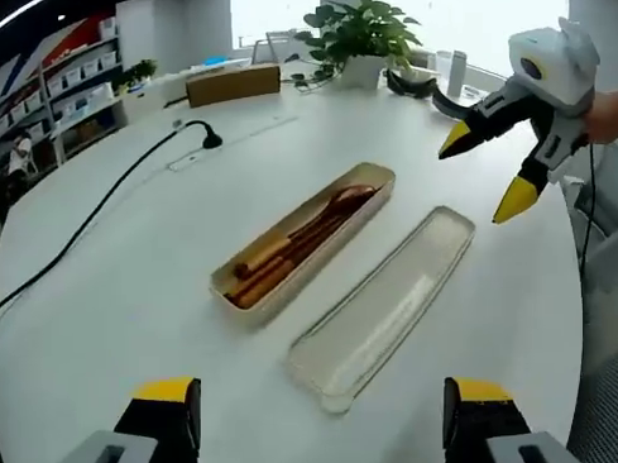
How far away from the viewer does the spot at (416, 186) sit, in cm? 32.5 cm
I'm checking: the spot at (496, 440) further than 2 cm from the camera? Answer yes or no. Yes
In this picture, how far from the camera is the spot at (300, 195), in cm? 31.0 cm
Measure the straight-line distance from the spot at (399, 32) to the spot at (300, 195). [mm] 783 mm
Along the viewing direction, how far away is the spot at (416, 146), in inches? 17.0 in
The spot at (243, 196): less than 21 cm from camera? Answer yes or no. No
